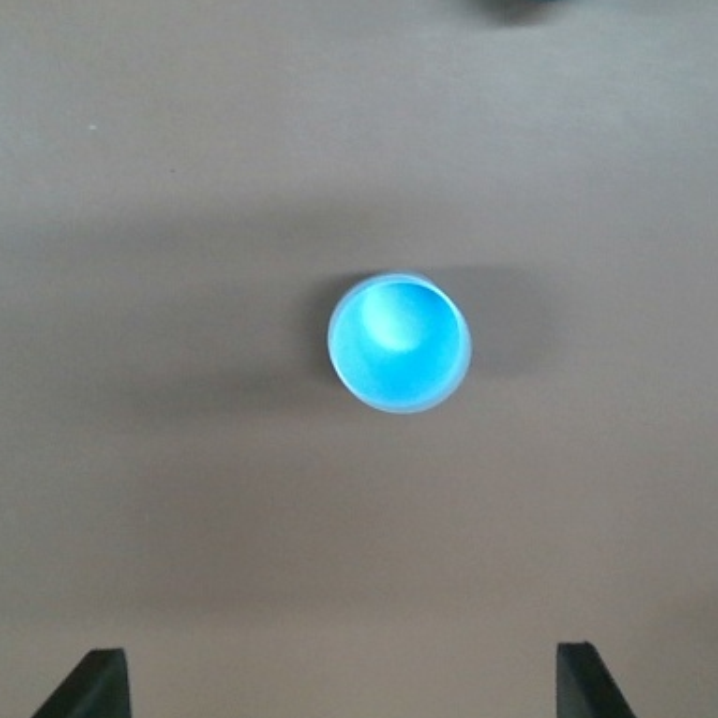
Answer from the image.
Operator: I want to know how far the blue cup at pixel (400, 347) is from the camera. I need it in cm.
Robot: 45.2cm
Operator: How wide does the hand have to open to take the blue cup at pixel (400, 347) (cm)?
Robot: 8.6cm
